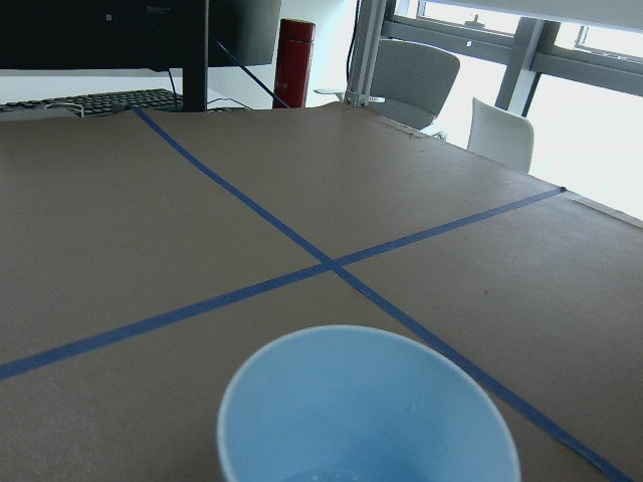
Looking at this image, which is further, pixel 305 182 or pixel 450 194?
pixel 450 194

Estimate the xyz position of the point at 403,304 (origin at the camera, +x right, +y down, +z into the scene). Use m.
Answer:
(0.056, 0.045, 0.320)

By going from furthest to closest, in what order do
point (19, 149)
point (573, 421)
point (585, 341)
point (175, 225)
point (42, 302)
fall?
point (19, 149), point (175, 225), point (585, 341), point (42, 302), point (573, 421)

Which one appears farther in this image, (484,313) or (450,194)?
(450,194)

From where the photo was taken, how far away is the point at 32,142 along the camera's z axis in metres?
0.480

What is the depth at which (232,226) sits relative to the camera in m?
0.383

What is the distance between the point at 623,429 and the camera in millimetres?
245

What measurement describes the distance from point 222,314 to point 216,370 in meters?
0.046

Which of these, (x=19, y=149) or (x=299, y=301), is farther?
(x=19, y=149)

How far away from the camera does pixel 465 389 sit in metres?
0.179

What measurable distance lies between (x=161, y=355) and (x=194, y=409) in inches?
1.60

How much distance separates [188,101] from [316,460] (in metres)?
0.639

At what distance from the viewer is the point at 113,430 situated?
202mm

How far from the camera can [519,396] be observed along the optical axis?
257mm

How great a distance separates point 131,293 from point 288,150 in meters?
0.335

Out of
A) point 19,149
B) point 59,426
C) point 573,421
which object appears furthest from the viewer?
point 19,149

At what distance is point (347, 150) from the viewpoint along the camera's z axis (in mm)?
613

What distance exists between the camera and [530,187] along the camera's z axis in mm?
587

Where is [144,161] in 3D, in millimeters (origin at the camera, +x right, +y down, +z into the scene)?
(-183, -81, 477)

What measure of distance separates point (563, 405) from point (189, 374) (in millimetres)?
203

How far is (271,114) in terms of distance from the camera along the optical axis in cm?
71.6

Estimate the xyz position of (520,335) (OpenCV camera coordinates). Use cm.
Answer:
(13.2, 6.4, 30.7)

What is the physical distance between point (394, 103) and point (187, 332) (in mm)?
1919
